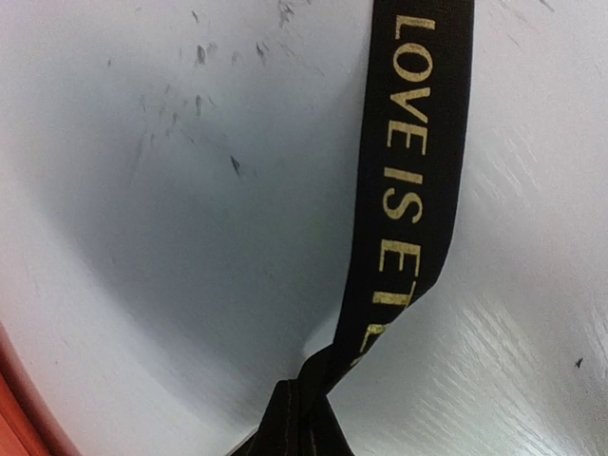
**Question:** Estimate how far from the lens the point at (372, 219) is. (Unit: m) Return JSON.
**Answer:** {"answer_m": 0.077}

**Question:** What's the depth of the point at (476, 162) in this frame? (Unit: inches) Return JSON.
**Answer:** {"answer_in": 2.7}

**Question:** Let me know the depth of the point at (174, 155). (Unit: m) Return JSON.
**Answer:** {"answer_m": 0.087}

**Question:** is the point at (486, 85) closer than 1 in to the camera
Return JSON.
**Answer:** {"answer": false}

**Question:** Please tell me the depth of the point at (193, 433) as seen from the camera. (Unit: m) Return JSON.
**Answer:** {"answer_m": 0.115}

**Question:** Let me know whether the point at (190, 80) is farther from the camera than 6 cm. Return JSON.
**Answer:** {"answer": true}

